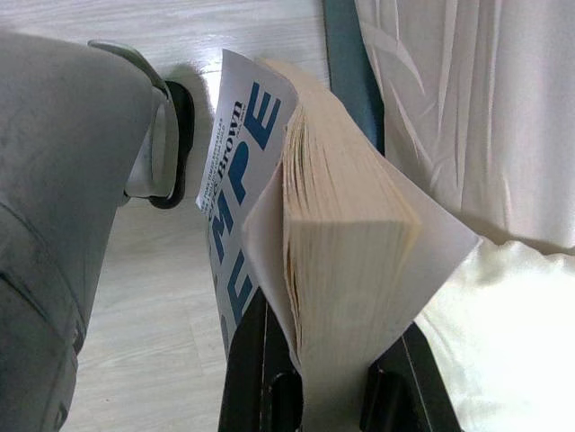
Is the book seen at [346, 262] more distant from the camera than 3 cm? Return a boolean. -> true
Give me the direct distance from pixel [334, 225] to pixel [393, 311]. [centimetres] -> ~2.0 cm
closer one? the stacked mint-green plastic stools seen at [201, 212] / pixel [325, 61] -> not visible
